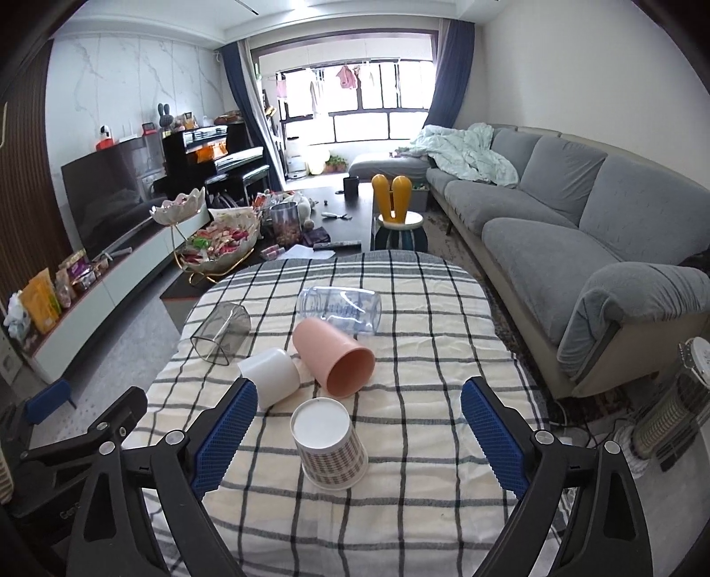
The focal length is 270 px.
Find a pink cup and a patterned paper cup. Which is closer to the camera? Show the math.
Pink cup: pixel (336, 359), depth ≈ 29.8 cm
Patterned paper cup: pixel (333, 457), depth ≈ 20.4 cm
Depths: 20.4 < 29.8
Closer to the camera: patterned paper cup
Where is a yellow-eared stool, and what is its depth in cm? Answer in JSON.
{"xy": [395, 221], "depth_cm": 143.6}
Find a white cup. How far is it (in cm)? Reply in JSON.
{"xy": [270, 369], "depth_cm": 30.7}
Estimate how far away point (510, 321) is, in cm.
109.2
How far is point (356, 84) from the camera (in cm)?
297.2
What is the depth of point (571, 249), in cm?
77.8
